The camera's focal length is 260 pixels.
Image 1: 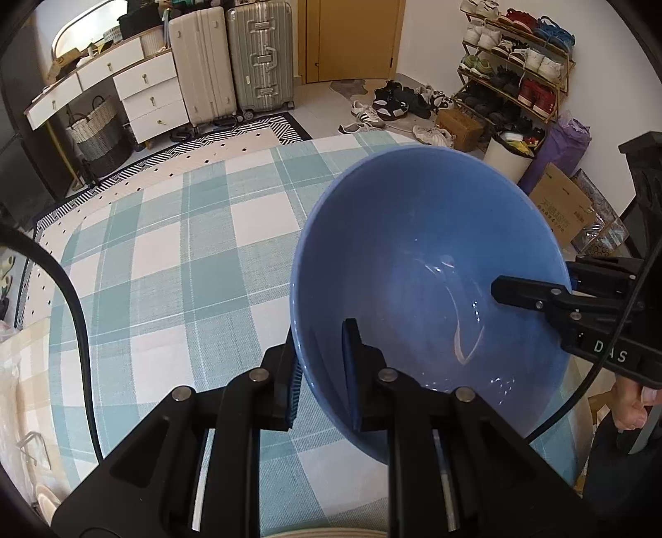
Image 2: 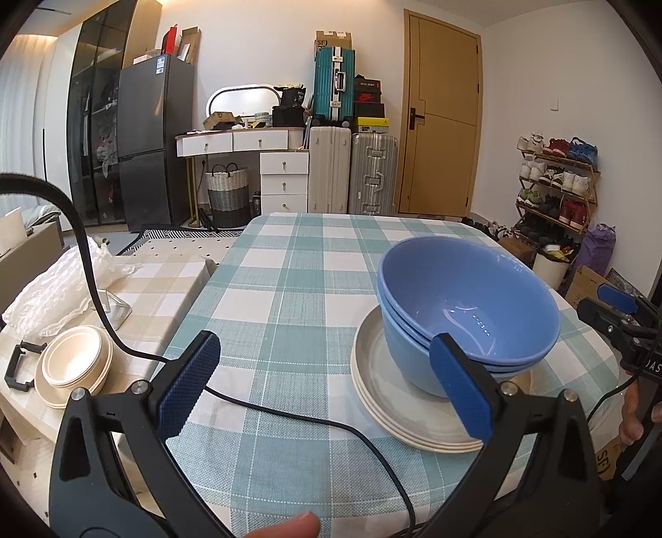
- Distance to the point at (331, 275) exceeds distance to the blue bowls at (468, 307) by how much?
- 9.1 in
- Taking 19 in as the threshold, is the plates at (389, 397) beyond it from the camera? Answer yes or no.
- no
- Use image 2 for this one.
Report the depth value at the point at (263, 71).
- 83.5 in
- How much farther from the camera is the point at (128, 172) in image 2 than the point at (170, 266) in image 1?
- 62.1 in
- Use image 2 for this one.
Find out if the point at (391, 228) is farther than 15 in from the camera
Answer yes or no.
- yes
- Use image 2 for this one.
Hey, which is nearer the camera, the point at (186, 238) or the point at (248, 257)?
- the point at (248, 257)
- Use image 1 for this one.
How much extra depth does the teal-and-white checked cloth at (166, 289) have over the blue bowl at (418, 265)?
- 5.3 in
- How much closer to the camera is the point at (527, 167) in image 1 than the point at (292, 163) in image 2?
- 44.1 in
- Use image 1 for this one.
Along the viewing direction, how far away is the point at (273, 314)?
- 12.6 in
